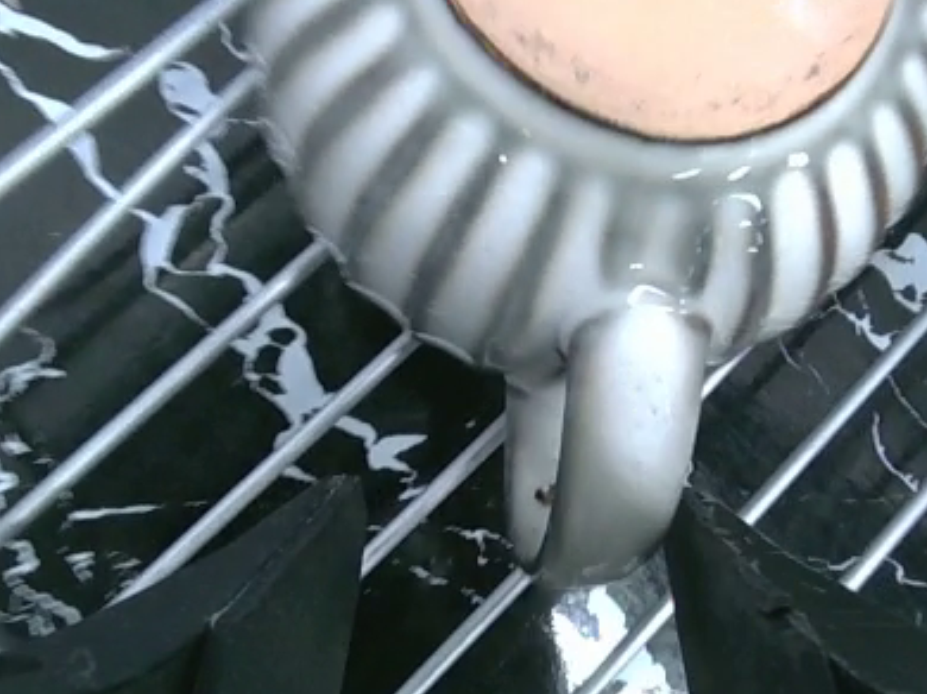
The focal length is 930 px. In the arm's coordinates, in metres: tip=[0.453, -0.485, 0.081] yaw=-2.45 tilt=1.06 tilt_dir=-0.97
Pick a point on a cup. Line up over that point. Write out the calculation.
Cup: pixel (600, 165)
Going straight down, the gripper lands at: (514, 513)
Error right in the image ≈ 0.000 m
Error up in the image ≈ 0.035 m
Image right, in the arm's axes = (cos(yaw), sin(yaw)) = (cos(-2.45), sin(-2.45)) = (-0.770, -0.638)
Image up, in the arm's axes = (-sin(yaw), cos(yaw)) = (0.638, -0.770)
Move = error right · image right + error up · image up = 0.000 · (-0.770, -0.638) + 0.035 · (0.638, -0.770) = (0.022, -0.027) m
Goal = tip + move = (0.453, -0.485) + (0.022, -0.027) = (0.475, -0.512) m
Length of the move = √(0.022² + (-0.027)²) = 0.035 m
Lined up before moving (within 0.02 m)? 0.035 ≥ 0.02, so no
